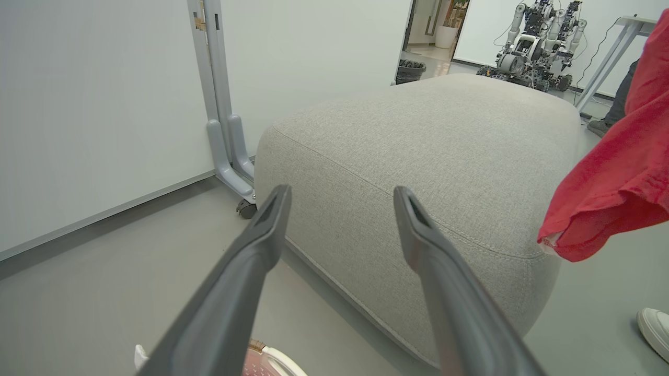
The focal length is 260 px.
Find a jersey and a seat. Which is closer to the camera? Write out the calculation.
Jersey: at (616, 178), depth ≈ 21.2 cm
Seat: at (428, 136), depth ≈ 44.9 cm
Compare the depths: 21.2 < 44.9
Closer to the camera: jersey
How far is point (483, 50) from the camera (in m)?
3.284
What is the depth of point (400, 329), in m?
0.385
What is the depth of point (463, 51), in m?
3.444
